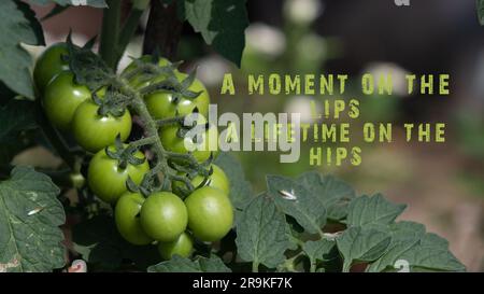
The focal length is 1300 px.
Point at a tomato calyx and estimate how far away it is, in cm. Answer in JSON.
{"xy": [124, 154], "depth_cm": 61.5}
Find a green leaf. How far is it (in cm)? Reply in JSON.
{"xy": [416, 251], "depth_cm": 62.9}
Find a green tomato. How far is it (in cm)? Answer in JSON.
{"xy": [181, 106], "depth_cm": 63.0}
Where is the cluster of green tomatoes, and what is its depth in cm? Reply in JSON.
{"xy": [117, 170], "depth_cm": 61.7}
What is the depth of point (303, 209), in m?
0.665
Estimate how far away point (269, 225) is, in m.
0.629
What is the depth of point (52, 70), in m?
0.659
